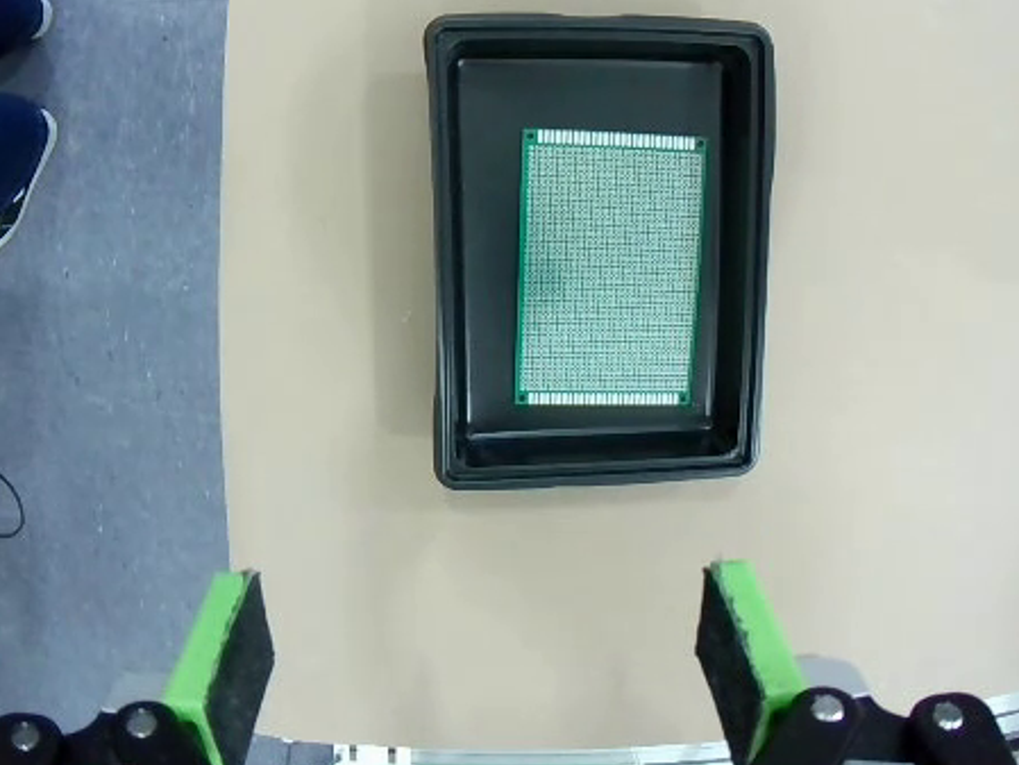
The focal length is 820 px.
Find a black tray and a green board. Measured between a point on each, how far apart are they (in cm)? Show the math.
Black tray: pixel (507, 73), depth ≈ 32.7 cm
Green board: pixel (611, 214), depth ≈ 34.3 cm
Difference across the image ≈ 7.2 cm
Depth difference = 34.3 - 32.7 = 1.6 cm
Total distance = √(difference across the image² + depth difference²) = √(7.2² + 1.6²) = 7.4 cm
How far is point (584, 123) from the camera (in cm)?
33.4
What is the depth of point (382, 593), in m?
0.380
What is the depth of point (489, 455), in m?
0.348
